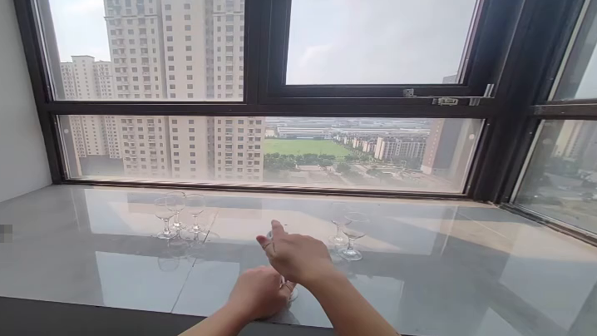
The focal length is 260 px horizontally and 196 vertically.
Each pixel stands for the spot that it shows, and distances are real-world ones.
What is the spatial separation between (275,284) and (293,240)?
0.402 ft

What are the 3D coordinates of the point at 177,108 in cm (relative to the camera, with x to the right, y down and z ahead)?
(-51.0, -33.5, 99.8)

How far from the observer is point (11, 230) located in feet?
1.72

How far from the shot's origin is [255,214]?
31.68 inches

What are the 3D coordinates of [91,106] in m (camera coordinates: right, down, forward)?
(-0.878, -0.348, 0.913)

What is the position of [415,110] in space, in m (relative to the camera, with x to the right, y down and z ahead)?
(0.405, -0.280, 1.065)

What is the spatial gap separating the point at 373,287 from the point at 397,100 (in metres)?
1.09

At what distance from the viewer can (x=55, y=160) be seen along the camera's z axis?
93.5cm

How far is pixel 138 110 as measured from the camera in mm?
959

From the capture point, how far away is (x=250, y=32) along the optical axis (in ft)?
2.73

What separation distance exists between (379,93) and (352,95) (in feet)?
0.30

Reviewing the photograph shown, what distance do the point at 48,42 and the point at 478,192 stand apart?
1.82 meters

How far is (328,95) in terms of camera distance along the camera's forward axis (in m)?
0.98

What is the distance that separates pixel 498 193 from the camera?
1170mm

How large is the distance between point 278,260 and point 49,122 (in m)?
1.18

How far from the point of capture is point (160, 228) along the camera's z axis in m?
0.67

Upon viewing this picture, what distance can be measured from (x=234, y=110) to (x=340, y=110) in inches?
15.56

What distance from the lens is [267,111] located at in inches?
37.17
